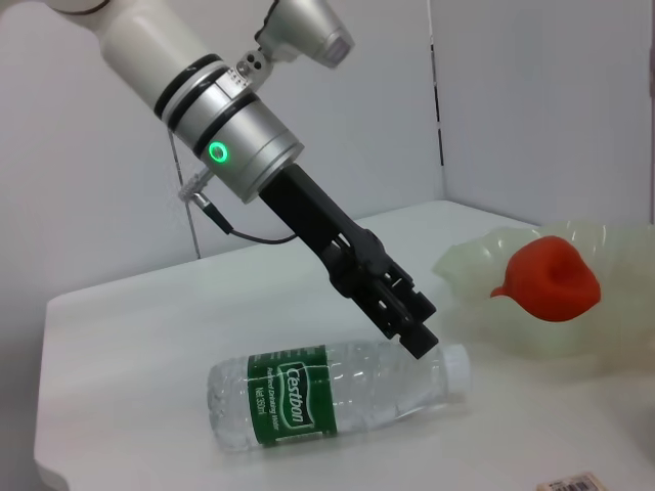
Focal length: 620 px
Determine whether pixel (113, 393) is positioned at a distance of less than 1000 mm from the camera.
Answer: yes
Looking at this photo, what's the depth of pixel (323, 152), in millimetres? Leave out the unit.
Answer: 894
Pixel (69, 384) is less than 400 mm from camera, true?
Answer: no
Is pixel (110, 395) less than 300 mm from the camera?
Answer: no
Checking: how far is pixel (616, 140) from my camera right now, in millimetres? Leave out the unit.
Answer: 647
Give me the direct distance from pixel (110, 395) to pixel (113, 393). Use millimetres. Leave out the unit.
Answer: 3
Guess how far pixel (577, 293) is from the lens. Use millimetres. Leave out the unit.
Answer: 506
